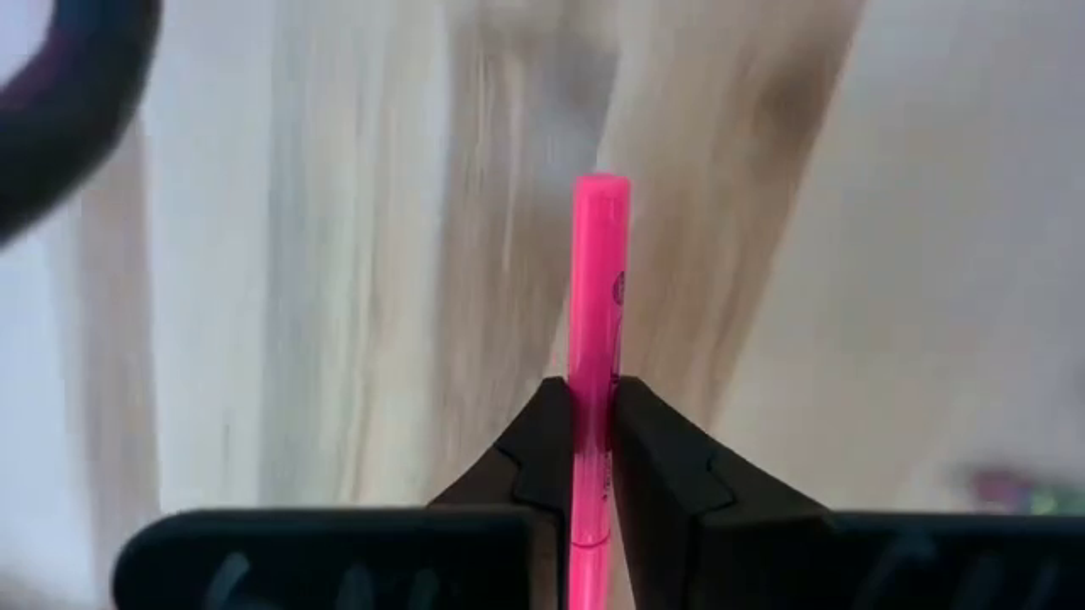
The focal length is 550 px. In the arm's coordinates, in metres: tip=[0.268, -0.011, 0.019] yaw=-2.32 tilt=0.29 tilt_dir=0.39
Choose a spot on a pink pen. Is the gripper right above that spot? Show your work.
Pink pen: at (597, 287)
Spot straight below the gripper: (616, 362)
Gap right in the image ≈ 0.002 m
Gap up in the image ≈ 0.026 m
Image right, in the arm's axes = (cos(yaw), sin(yaw)) = (cos(-2.32), sin(-2.32)) = (-0.681, -0.732)
Image up, in the arm's axes = (-sin(yaw), cos(yaw)) = (0.732, -0.681)
Move = gap right · image right + gap up · image up = 0.002 · (-0.681, -0.732) + 0.026 · (0.732, -0.681) = (0.018, -0.019) m
New position = tip + move = (0.268, -0.011) + (0.018, -0.019) = (0.286, -0.030) m
Length of the move = √(0.018² + (-0.019)²) = 0.026 m
Lined up (within 0.02 m)? 0.026 ≥ 0.02, so no
